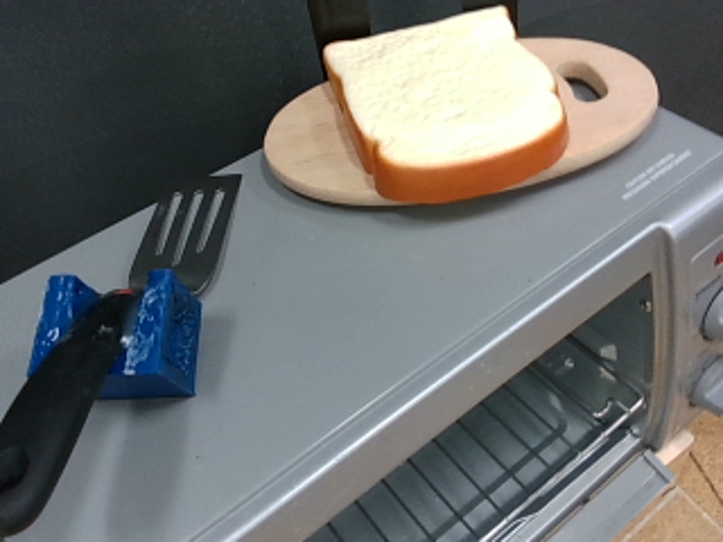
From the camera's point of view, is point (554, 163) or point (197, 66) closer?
point (554, 163)

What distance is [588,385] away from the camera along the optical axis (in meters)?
0.430

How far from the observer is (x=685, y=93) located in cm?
68.1

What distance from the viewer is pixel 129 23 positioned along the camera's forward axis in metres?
0.461

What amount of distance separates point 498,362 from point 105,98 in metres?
0.349

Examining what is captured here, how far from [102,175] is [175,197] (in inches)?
7.27

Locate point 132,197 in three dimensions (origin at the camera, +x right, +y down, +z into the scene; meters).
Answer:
(-0.189, -0.057, 0.544)

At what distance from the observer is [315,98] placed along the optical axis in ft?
1.291

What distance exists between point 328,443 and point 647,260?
17.3cm

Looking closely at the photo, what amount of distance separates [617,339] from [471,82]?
6.43 inches

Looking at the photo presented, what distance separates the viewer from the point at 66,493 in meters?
0.263

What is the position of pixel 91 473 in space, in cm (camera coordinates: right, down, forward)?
(-10.8, 7.8, 26.7)

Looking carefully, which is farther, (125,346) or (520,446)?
(520,446)

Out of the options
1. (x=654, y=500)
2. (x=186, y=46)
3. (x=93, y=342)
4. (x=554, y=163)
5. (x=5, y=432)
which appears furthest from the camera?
(x=186, y=46)

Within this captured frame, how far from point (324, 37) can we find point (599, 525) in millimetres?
325

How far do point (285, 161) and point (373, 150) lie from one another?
5.5 centimetres

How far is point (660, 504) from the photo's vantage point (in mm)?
429

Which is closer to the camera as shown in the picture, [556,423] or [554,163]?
[554,163]

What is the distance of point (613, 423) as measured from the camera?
1.364 ft

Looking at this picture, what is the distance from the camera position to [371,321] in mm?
300

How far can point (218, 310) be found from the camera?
1.031ft

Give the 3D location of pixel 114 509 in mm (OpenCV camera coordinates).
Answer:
(-95, 88, 256)

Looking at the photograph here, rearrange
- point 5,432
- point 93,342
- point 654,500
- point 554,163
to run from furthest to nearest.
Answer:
point 654,500 > point 554,163 > point 93,342 > point 5,432
